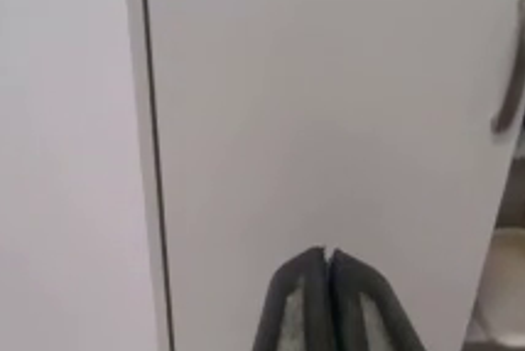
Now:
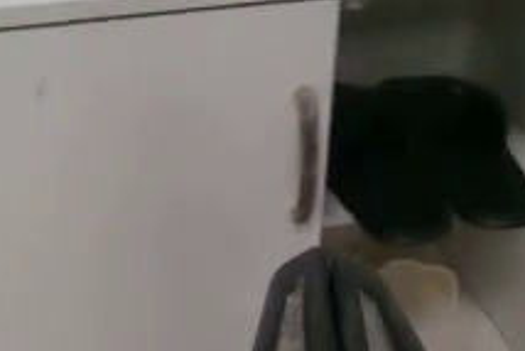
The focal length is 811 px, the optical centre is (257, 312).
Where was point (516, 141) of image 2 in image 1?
out of view
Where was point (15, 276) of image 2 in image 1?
[236, 144]
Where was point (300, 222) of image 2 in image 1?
[499, 131]
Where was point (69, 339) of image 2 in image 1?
[268, 216]
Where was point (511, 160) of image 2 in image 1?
out of view
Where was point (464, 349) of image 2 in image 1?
out of view
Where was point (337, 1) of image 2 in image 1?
out of view
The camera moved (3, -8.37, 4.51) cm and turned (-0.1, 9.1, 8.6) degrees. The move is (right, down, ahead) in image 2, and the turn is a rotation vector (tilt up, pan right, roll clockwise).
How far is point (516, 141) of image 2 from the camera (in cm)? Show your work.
Match in image 1: out of view, so can't triangulate
Estimated depth ~ 72.8 cm
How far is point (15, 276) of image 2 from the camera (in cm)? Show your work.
Match in image 1: (236, 144)
Lens distortion: small
With the camera's turn undone = (236, 144) rotated by (0.1, -9.1, -8.6) degrees = (80, 154)
Disparity in y = 154 - 276 = -122 px
Pixels from centre = 154 - 312 = -158 px
Depth = (focal length * move down - pixels from centre * move ahead) / disparity = (811 * (-8.37) - (-158) * 4.51) / (-122) = (-6788.07 - (-712.58)) / (-122) = -6075.49 / (-122) = 49.8 cm
